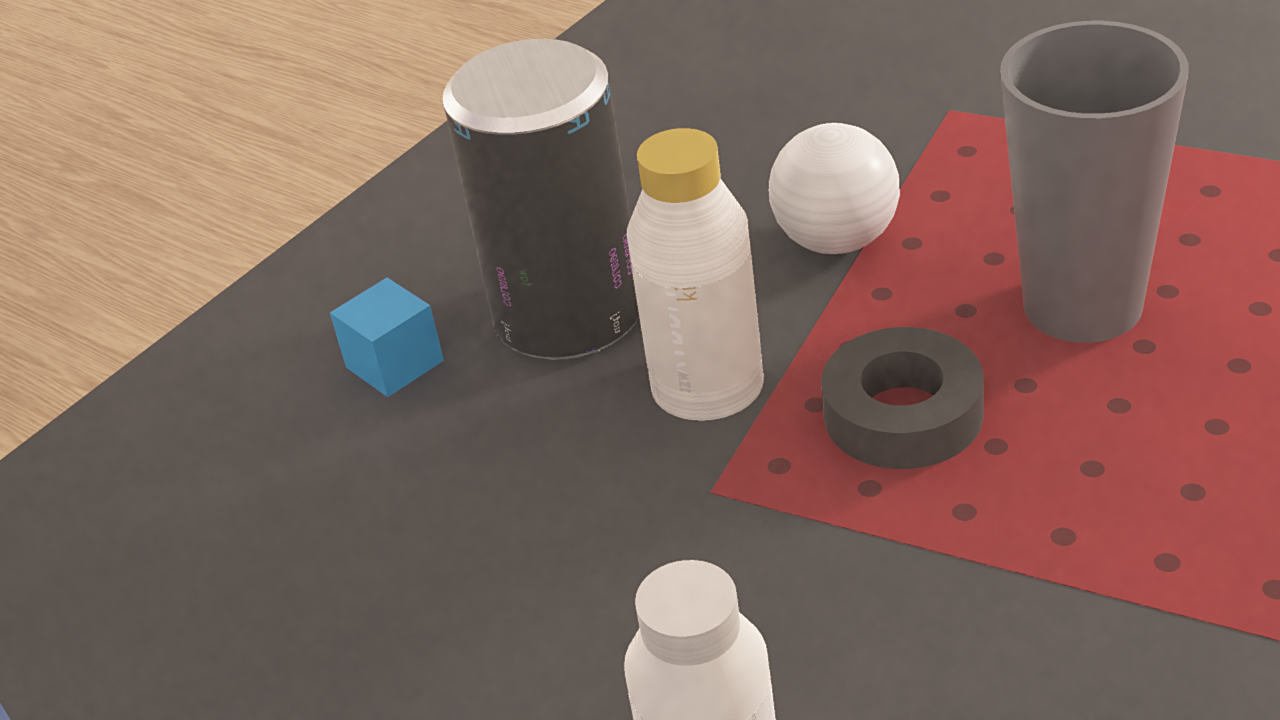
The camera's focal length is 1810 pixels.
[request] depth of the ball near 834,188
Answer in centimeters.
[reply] Somewhere near 76.2 centimetres.
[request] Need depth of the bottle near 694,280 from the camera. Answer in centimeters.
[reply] The depth is 68.4 centimetres.
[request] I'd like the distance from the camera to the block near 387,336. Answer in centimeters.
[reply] 75.0 centimetres or so.
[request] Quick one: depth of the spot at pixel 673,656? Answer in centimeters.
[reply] I'd say 53.0 centimetres.
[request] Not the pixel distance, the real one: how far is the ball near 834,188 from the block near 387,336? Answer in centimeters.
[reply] It comes to 19.7 centimetres.
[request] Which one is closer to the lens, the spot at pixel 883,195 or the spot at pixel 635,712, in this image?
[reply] Going with the spot at pixel 635,712.
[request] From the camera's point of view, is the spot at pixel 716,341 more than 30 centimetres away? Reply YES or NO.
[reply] YES
